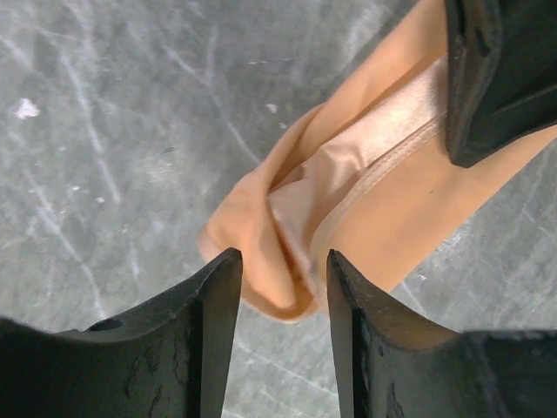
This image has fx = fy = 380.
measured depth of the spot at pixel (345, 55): 7 inches
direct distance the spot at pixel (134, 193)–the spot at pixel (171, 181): 1 inch
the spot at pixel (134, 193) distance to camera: 8 inches
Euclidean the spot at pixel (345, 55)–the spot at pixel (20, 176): 8 inches
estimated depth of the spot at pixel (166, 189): 8 inches
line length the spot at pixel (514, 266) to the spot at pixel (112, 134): 9 inches
